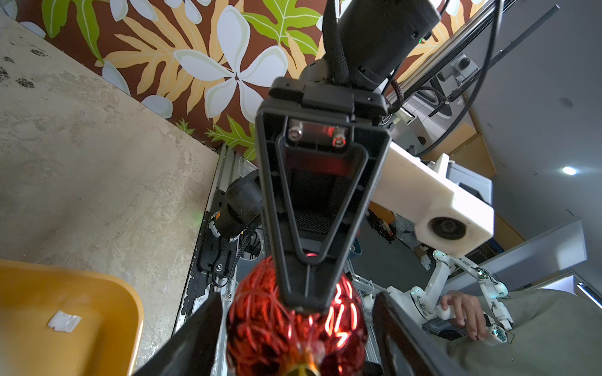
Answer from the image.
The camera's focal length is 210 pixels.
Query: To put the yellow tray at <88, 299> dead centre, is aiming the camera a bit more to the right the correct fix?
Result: no
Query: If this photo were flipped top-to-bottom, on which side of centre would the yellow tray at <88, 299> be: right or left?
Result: left
